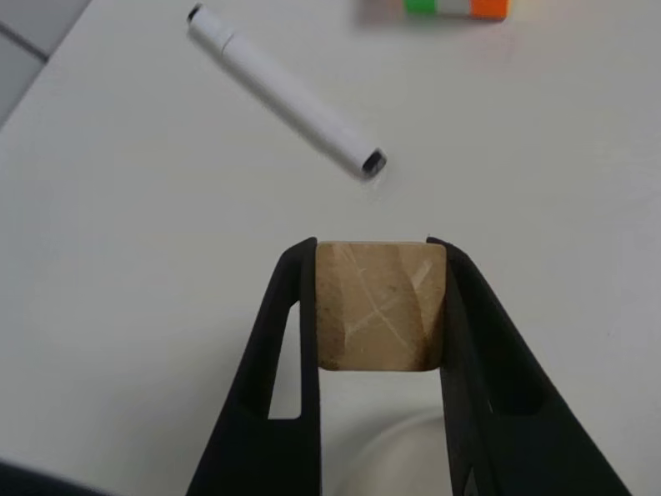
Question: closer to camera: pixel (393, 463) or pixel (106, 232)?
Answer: pixel (393, 463)

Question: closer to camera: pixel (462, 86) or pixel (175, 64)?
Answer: pixel (462, 86)

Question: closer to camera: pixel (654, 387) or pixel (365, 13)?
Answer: pixel (654, 387)

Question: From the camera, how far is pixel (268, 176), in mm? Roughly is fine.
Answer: 308 mm

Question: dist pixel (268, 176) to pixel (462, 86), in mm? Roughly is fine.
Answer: 115 mm

